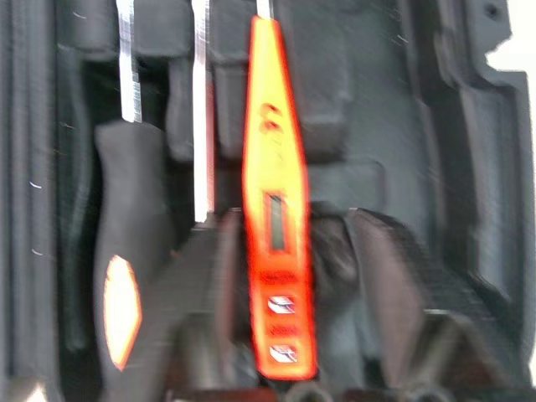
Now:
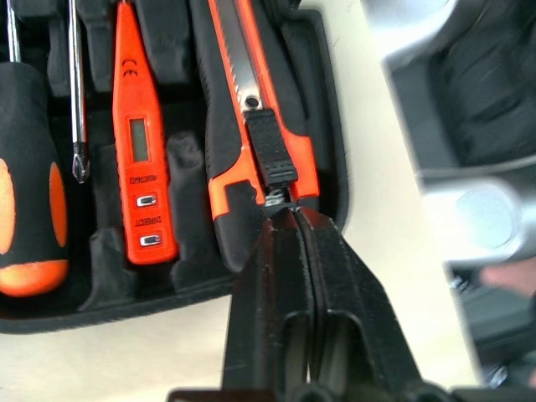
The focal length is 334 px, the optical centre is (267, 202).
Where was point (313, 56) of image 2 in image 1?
[505, 139]
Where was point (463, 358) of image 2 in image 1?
out of view
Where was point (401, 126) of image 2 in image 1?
out of view
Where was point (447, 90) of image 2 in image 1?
out of view
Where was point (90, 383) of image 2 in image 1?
out of view
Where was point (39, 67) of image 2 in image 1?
[158, 121]
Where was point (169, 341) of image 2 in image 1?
out of view
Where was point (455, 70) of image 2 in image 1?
out of view
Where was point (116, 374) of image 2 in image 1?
out of view
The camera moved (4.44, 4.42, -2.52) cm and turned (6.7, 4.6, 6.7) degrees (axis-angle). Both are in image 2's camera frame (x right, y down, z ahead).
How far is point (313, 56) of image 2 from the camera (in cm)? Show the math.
Same point in image 1: (505, 139)
Lens distortion: small
Without the rotation = (505, 139) rotated by (-6.7, -4.6, -6.7) degrees = (457, 157)
Shift in x = 457 - 313 = 144 px
Pixels from centre = 457 - 267 = 190 px
Depth = (focal length * move right - pixels from centre * move ahead) / shift = (334 * 4.44 - 190 * (-2.52)) / 144 = (1482.96 - (-478.8)) / 144 = 1961.76 / 144 = 13.6 cm
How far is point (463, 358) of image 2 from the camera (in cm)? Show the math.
Same point in image 1: out of view, so can't triangulate
Depth by eye ≈ 14.7 cm
